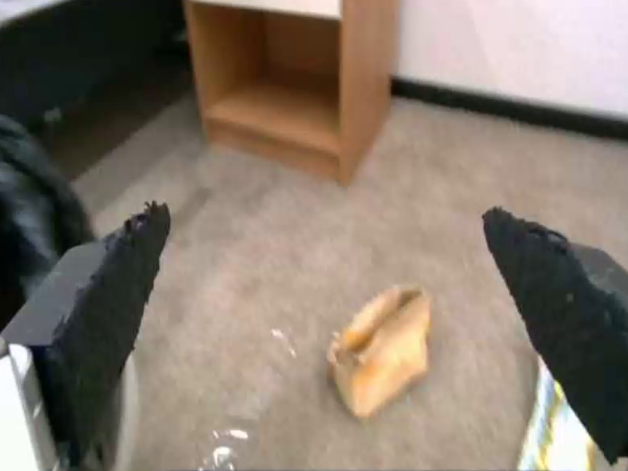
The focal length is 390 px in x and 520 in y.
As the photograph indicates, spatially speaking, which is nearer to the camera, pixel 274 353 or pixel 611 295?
pixel 611 295

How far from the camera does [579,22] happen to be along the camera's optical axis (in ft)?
2.845

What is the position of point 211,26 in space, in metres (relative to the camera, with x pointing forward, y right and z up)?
(0.922, -0.248, 0.380)

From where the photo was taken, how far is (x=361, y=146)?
0.934 meters

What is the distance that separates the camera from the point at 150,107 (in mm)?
1155

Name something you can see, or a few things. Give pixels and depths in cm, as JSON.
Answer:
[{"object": "yellow-green wrapper", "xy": [552, 431], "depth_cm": 50.5}]

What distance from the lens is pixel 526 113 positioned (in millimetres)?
1004

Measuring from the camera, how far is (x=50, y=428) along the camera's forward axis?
7.7 centimetres

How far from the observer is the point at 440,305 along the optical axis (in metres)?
0.670

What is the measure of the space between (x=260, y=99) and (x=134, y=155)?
34.4 centimetres

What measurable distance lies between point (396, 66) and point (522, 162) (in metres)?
0.386

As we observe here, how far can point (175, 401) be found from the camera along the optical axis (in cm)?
56.7

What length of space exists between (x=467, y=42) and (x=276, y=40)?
0.522 m

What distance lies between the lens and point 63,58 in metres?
0.719

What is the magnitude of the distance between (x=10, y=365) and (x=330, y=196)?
0.804m

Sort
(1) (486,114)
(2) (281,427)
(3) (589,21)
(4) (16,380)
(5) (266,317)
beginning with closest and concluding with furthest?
(4) (16,380) → (2) (281,427) → (5) (266,317) → (3) (589,21) → (1) (486,114)

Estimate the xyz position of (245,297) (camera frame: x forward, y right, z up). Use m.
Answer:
(0.690, -0.122, -0.082)

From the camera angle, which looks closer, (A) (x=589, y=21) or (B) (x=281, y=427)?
(B) (x=281, y=427)
